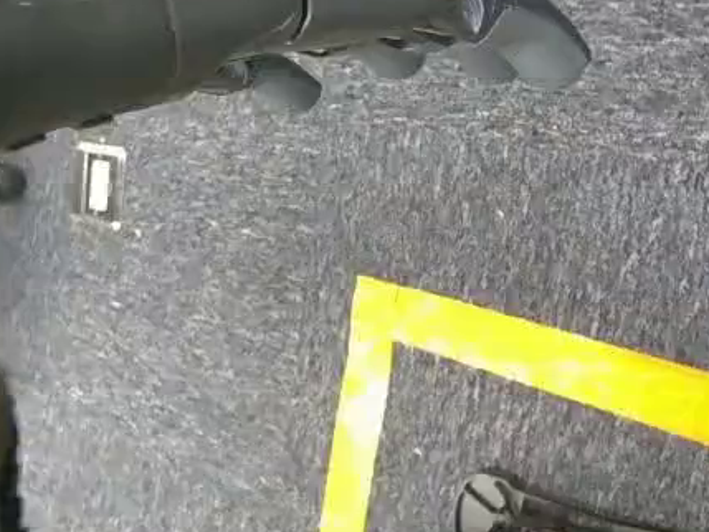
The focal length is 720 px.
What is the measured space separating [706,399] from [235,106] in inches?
20.28

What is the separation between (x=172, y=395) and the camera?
810mm

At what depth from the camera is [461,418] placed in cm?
61.2

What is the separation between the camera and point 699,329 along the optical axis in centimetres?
50.0

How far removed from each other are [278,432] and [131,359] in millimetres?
225

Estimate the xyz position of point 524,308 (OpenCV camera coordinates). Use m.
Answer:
(0.138, 0.034, 0.575)

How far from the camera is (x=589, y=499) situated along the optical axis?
0.551 meters

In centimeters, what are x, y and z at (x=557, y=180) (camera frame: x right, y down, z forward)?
(16.1, -6.7, 55.5)

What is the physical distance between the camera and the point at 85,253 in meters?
0.892

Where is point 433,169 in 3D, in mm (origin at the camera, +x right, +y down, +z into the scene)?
(69, -84, 617)

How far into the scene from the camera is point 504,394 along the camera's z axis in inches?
23.16

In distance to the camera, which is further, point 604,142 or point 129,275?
point 129,275

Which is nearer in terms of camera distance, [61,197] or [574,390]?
[574,390]

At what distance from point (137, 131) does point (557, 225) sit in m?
0.508

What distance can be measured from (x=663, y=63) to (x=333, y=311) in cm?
35.7

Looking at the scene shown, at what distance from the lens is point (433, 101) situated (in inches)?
24.19

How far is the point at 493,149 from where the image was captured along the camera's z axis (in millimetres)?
584

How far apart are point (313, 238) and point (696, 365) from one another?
0.355 meters

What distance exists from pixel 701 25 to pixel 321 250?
0.375 meters

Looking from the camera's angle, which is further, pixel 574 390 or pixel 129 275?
pixel 129 275

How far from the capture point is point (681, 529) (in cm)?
51.2
